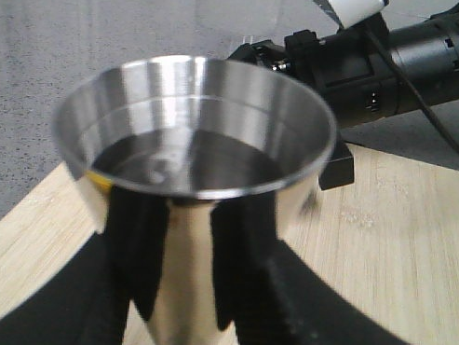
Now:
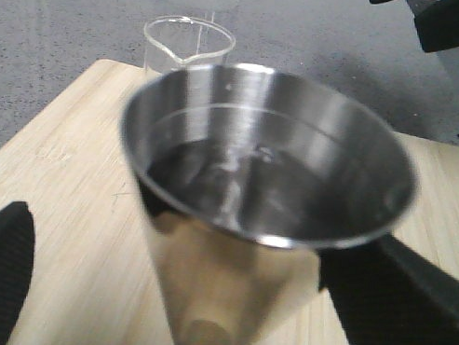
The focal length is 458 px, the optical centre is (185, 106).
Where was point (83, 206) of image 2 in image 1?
hidden
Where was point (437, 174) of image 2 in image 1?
[435, 193]
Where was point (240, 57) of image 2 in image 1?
hidden
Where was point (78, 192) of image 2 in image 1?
hidden
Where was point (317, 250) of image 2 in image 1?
moved
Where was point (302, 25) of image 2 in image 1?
hidden
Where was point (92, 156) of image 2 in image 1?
hidden
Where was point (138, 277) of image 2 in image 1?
hidden
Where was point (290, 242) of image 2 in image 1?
moved
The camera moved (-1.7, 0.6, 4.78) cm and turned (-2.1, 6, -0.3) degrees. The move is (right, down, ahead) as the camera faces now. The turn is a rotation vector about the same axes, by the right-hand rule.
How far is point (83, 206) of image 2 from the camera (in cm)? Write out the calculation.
Match in image 1: hidden, so can't triangulate
Estimated depth: about 21.1 cm
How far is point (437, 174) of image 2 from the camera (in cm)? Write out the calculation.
Match in image 1: (435, 193)
Lens distortion: small
Corrected for the turn = (435, 193) rotated by (2.1, -6, 0.3) degrees = (374, 173)
Parallax in x = 374 - 437 = -63 px
Pixels from centre = 374 - 185 = 189 px
Depth = (focal length * move right - pixels from centre * move ahead) / parallax = (458 * (-1.7) - 189 * 4.78) / (-63) = (-778.6 - 903.42) / (-63) = -1682.02 / (-63) = 26.7 cm
